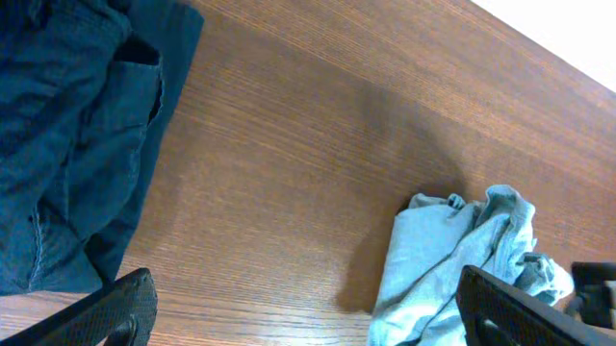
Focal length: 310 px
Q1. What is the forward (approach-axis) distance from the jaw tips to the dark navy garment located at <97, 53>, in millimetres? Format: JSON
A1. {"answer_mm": 114}

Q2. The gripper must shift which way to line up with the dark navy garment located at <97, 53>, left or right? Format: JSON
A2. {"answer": "left"}

